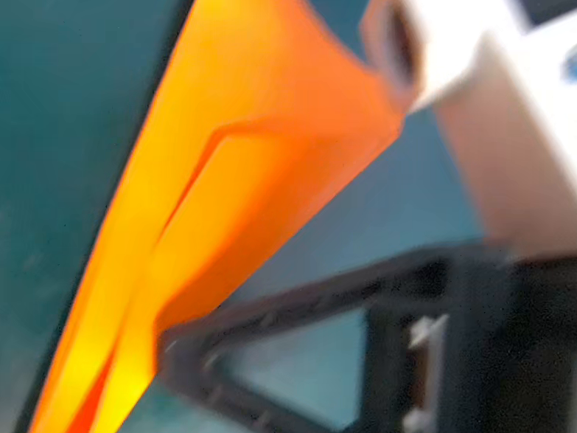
Between the spot at pixel <89, 105> and the plane at <220, 175>, the greater distance from the camera belongs to the plane at <220, 175>.
The distance from the camera to the spot at pixel <413, 45> is 14.1 cm.
The estimated depth of the spot at pixel <419, 319> from the camera is 12.8 cm.
The camera sees the spot at pixel <35, 90> at a depth of 11.2 cm.
